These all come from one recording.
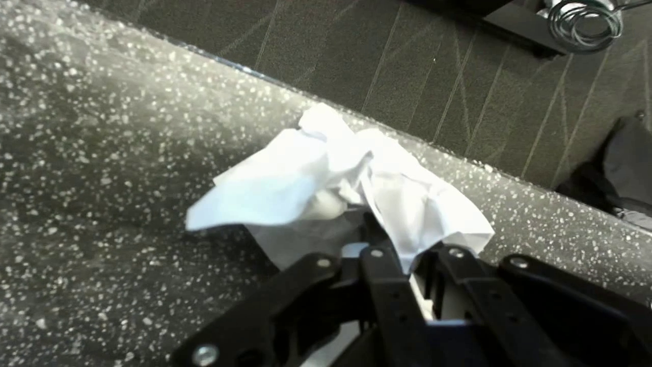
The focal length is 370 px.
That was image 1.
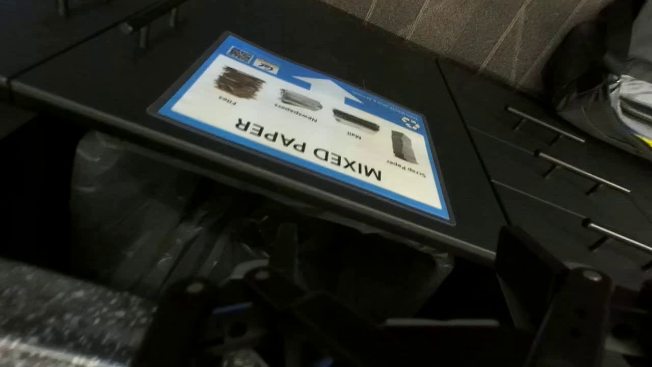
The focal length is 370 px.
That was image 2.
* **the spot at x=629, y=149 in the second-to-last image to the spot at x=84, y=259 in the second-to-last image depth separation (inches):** 38.0
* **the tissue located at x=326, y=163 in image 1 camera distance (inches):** 5.8
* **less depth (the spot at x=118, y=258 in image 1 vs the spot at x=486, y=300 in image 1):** spot at x=486, y=300 in image 1
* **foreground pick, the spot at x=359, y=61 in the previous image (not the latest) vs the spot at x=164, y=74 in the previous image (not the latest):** spot at x=164, y=74 in the previous image (not the latest)
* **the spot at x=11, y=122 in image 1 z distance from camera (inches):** 6.0
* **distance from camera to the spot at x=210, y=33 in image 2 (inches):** 17.8
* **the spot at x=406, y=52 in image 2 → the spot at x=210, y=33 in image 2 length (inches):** 16.4
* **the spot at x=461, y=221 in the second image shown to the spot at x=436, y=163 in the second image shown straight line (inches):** 3.6
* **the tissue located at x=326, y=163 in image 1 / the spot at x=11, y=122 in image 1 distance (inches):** 5.1
